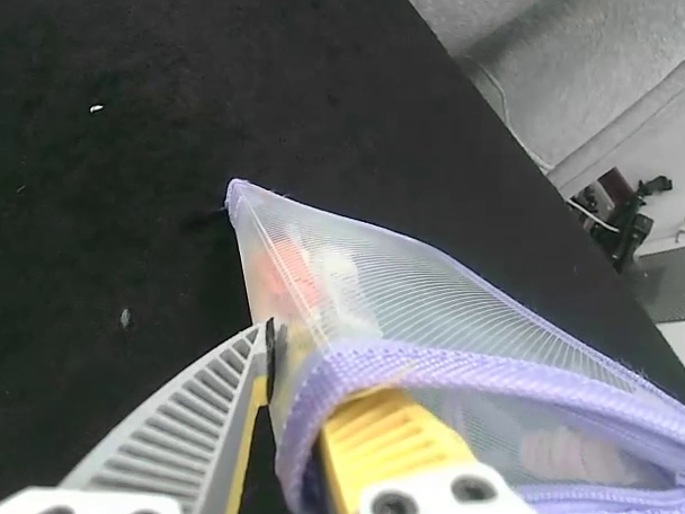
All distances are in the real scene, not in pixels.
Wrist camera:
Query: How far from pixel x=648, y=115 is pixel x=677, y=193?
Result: 146 cm
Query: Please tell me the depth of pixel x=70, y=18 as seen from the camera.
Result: 28 cm
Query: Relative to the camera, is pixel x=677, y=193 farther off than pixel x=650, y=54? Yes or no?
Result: Yes
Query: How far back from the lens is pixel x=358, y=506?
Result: 8 cm
